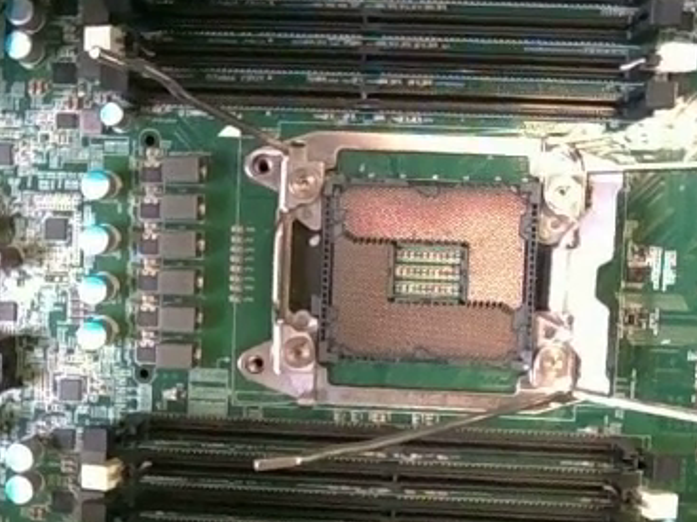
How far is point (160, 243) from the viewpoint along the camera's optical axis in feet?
0.678

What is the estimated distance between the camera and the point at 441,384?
0.686ft

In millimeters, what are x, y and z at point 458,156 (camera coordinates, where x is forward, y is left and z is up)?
(209, -30, 29)

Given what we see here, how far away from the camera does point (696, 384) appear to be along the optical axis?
0.681 feet

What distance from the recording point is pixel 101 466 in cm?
19.5

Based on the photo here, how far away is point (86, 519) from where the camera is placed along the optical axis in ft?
0.644

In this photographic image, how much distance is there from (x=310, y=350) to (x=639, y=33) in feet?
0.398

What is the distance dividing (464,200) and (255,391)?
0.262 ft

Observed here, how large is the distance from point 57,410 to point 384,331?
3.85 inches

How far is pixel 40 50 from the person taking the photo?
21.0 cm

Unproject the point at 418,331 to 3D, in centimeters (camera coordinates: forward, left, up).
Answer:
(20.9, -2.0, -2.0)

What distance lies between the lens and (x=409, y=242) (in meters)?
0.208

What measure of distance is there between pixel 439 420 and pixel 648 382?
0.059 meters

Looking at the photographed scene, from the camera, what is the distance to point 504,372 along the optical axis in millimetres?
208

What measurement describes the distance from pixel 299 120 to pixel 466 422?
3.79 inches

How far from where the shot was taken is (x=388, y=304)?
8.22 inches

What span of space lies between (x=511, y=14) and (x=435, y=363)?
0.098m

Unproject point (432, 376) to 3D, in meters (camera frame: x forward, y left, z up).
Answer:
(0.209, -0.023, -0.033)
